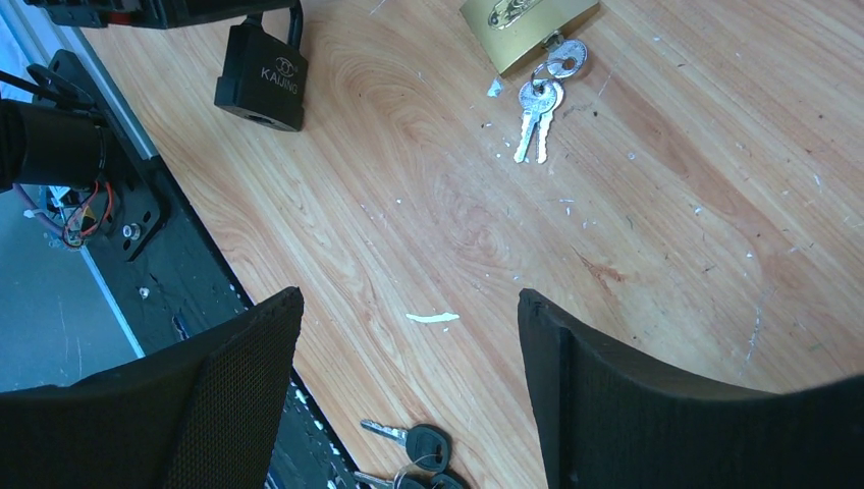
Which word, left or right, makes 'the brass padlock at [511, 24] is not to the ___ of the gripper' false from the camera's view?
A) right
B) left
A) right
When shrinking the frame from the left edge only, which survives the crop longest, the black padlock at [265, 70] or the small key at [427, 443]?
A) the black padlock
B) the small key
B) the small key
Suppose wrapping paper unrolled sideways across the frame reached the small key at [427, 443] first and the black padlock at [265, 70] second. Which edge, right or left, did it start at?
A) left
B) right
B) right
From the camera's point of view, which way should the gripper move to get away from the brass padlock at [511, 24], right or left?
A) left
B) right
A) left
